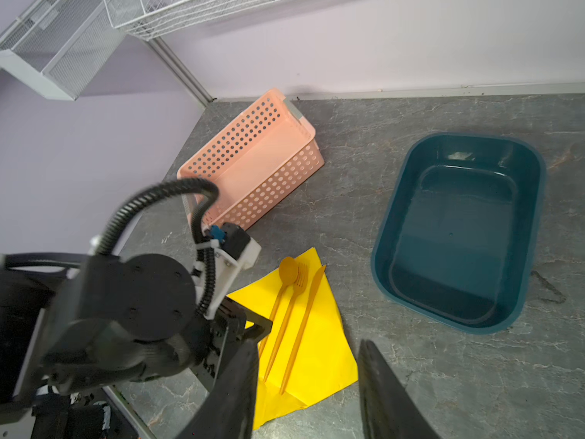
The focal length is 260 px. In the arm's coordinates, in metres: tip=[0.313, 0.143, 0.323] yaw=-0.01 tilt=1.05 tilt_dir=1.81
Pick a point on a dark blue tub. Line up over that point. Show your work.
Dark blue tub: pixel (454, 232)
Going straight down, the gripper lands at: (400, 364)
Gap right in the image ~ 0.105 m
Gap up in the image ~ 0.156 m
Image right, in the arm's axes = (cos(yaw), sin(yaw)) = (cos(-0.01), sin(-0.01)) = (1.000, -0.010)
Image up, in the arm's axes = (-sin(yaw), cos(yaw)) = (0.010, 1.000)
Move = gap right * image right + gap up * image up = 0.105 * (1.000, -0.010) + 0.156 * (0.010, 1.000) = (0.107, 0.155) m
New position = tip + move = (0.313, 0.143) + (0.107, 0.155) = (0.420, 0.298) m
Length of the move = sqrt(0.107**2 + 0.155**2) = 0.188 m
Lined up already (within 0.02 m)? 0.188 >= 0.02, so no
